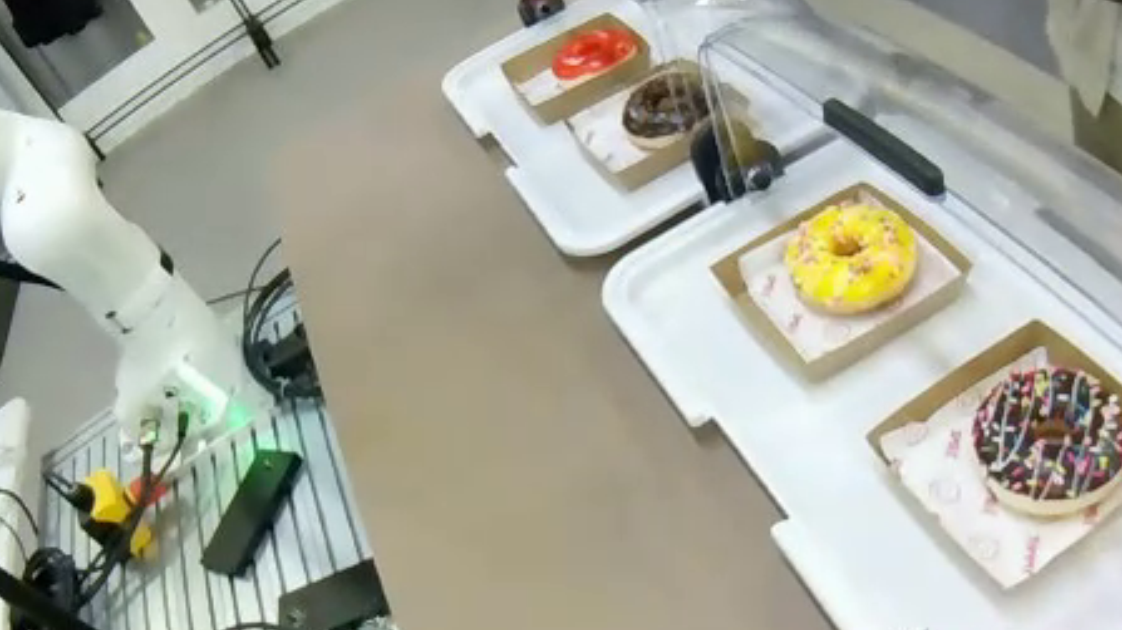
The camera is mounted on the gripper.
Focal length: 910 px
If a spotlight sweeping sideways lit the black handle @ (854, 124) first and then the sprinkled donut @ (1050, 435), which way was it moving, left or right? Right
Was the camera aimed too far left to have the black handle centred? Yes
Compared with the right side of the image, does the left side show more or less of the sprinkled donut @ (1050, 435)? Less
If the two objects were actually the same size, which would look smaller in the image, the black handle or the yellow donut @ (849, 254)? The yellow donut
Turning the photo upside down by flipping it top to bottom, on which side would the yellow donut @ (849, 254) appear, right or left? Right
